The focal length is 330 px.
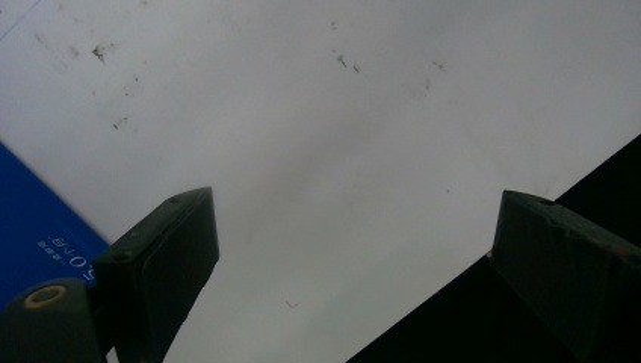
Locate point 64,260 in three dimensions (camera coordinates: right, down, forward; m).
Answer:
(-0.139, 0.042, 0.176)

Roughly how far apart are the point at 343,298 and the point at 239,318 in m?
0.074

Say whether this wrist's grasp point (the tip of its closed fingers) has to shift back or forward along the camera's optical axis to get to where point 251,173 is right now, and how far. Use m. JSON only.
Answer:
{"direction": "forward", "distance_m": 0.096}

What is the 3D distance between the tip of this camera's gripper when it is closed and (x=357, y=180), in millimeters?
101

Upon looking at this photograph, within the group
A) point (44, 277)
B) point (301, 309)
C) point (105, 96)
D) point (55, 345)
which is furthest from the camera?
point (301, 309)

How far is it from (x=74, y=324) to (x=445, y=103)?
0.208 metres

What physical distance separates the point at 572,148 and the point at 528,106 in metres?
0.043

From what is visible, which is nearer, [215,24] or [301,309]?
[215,24]

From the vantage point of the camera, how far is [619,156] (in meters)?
0.219

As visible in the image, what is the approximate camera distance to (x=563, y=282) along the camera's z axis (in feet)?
0.234

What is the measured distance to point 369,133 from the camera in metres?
0.208

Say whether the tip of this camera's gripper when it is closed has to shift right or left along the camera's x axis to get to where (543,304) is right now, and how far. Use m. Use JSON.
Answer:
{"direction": "right", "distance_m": 0.043}

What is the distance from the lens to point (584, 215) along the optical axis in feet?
0.743

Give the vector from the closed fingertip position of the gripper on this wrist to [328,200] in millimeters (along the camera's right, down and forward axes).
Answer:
(-4, 4, 101)

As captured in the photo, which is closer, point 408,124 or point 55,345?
point 55,345

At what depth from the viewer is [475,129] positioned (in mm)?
211

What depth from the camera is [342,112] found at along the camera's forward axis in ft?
0.673

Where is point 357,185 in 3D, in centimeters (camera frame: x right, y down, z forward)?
(2.4, 0.2, 21.4)

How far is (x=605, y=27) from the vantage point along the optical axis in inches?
8.03

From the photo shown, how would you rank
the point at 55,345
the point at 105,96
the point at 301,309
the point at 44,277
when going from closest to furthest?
1. the point at 55,345
2. the point at 44,277
3. the point at 105,96
4. the point at 301,309

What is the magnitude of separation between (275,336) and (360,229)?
0.098m

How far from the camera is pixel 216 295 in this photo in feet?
0.732

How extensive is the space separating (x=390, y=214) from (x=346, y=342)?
0.099 meters

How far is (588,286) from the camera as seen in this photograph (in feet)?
0.214

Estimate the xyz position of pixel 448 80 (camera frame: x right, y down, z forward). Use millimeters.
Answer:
(80, -63, 205)

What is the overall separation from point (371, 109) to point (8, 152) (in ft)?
0.731

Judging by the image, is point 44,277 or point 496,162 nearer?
point 44,277
